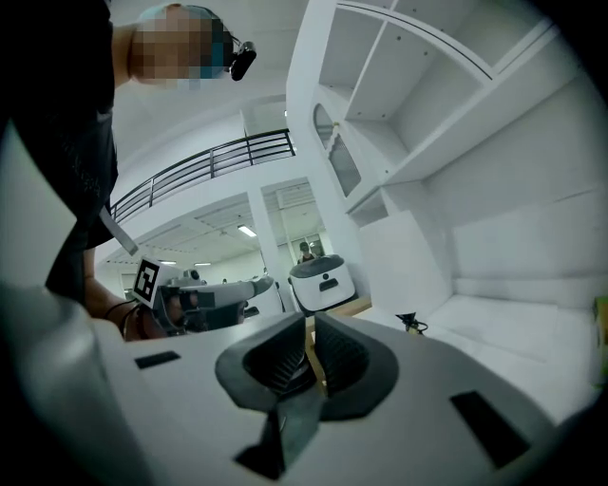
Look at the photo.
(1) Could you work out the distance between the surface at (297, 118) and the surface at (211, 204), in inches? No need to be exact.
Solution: Around 75 in.
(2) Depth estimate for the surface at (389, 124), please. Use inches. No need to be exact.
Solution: Around 19 in.
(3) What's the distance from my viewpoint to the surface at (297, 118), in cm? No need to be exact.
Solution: Around 174 cm.
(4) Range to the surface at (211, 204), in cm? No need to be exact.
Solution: Around 208 cm.
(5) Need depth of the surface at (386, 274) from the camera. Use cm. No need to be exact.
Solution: Around 24 cm.
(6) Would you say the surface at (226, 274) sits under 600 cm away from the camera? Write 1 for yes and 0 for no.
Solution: 1
